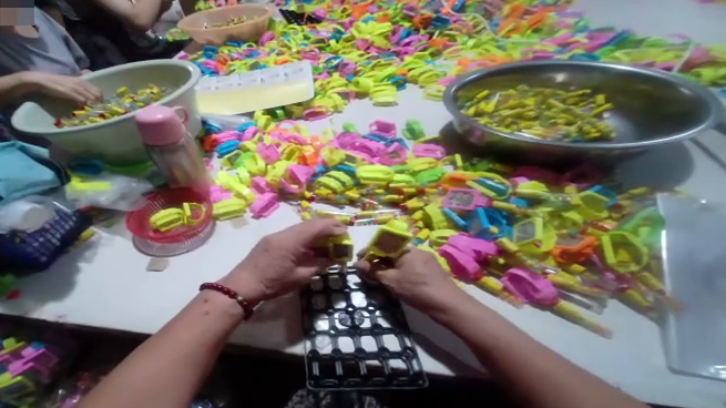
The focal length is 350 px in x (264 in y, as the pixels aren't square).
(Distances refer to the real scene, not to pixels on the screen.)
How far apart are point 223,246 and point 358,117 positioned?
1.707ft

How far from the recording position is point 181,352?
0.26m

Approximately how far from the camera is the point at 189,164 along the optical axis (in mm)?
531

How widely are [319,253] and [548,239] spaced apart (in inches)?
10.83

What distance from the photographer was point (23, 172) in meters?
0.35

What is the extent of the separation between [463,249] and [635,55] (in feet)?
2.70

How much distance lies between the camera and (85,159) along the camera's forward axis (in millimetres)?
499

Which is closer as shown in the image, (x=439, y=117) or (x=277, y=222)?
(x=277, y=222)

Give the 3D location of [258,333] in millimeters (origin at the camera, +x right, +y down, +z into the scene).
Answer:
(-128, 211, 401)

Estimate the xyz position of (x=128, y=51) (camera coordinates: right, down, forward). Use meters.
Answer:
(-0.900, -0.787, 1.197)

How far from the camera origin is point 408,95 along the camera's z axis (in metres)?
0.92

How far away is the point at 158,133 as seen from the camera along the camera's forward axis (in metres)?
0.46

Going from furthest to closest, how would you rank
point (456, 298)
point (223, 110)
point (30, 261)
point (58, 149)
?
point (223, 110) > point (58, 149) > point (30, 261) > point (456, 298)

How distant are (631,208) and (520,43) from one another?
751 millimetres

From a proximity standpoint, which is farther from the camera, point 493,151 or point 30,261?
point 493,151

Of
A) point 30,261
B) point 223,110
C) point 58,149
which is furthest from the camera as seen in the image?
point 223,110

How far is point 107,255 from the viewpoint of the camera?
467 mm

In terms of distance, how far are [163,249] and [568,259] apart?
542 mm

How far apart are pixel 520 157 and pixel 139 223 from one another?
62.4 cm

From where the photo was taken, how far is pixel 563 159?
2.025 feet

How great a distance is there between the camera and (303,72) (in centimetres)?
84.6

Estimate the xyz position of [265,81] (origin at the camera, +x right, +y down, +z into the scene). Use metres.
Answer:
(-0.247, -0.405, 0.852)
